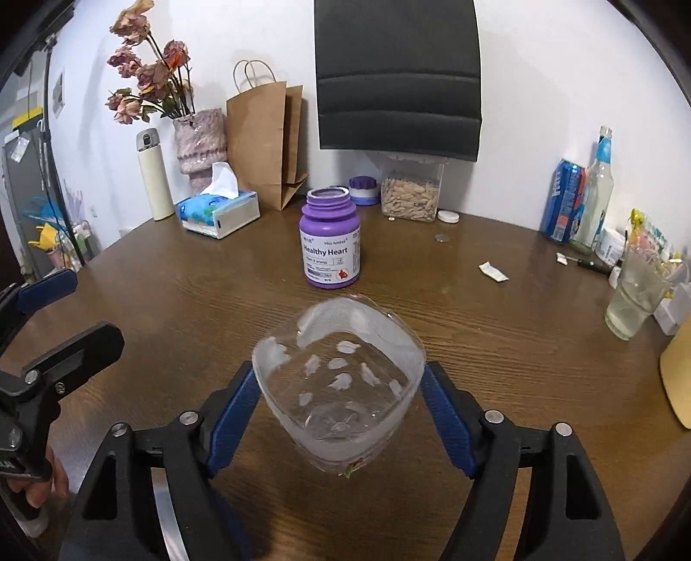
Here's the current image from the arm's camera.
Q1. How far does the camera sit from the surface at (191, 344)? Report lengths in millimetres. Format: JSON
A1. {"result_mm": 229}

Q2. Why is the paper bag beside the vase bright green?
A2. The paper bag beside the vase is actually brown, not green.

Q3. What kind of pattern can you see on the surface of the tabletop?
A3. Dark wood grain

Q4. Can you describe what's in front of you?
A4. My gripper is holding a clear plastic container above a dark brown wooden table. Behind it are an open purple supplement bottle, a tissue box, a paper bag, a vase of dried-looking flowers and a clear tub of pale pieces. On the right are a blue can, a glass bottle and a drinking glass, and a white wall is in the background.

